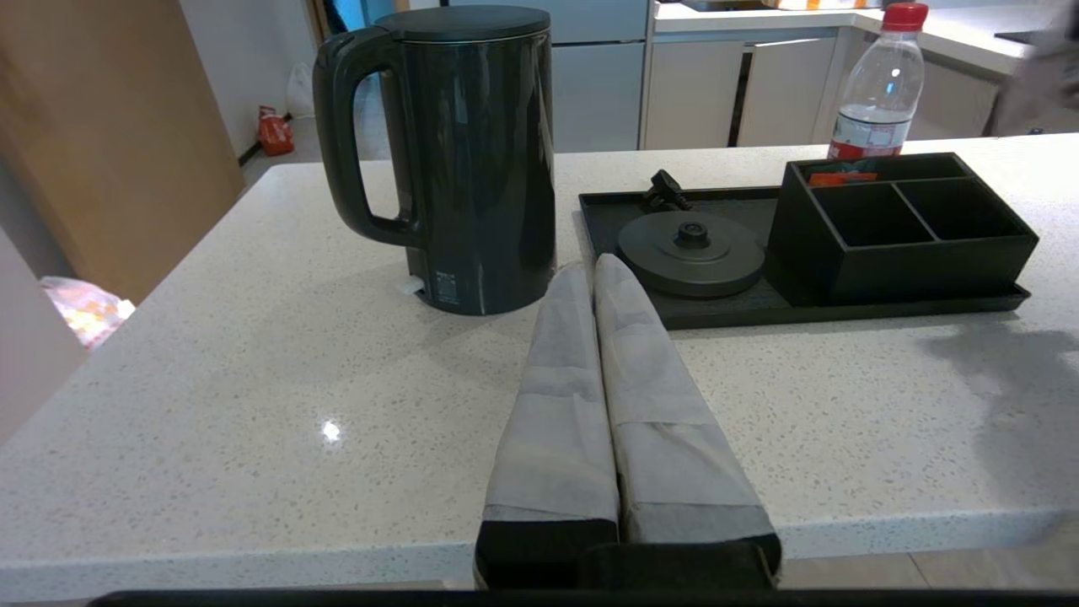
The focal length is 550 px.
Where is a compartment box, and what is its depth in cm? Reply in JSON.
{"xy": [902, 228], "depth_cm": 48.1}
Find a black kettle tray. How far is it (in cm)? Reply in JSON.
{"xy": [607, 212], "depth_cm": 63.1}
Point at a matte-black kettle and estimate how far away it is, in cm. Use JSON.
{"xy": [472, 160], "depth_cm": 40.2}
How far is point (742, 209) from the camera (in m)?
0.628
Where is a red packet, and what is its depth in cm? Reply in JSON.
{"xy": [843, 178], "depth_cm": 49.7}
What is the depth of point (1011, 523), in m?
0.324
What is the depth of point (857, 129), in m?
0.518
